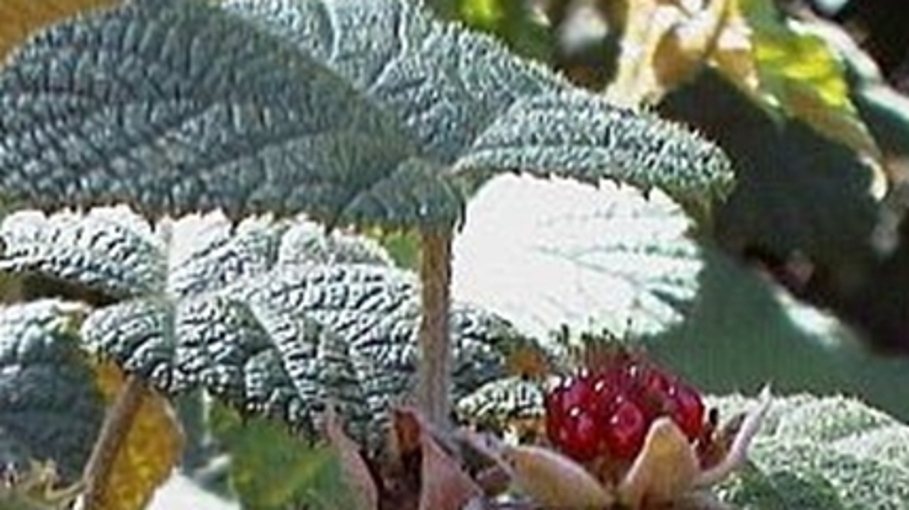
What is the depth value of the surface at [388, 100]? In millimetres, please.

311

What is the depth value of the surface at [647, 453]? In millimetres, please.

288

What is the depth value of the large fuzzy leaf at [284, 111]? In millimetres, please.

301

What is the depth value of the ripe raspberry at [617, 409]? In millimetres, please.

298

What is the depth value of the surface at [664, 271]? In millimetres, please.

394

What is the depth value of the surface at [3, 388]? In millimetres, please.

378

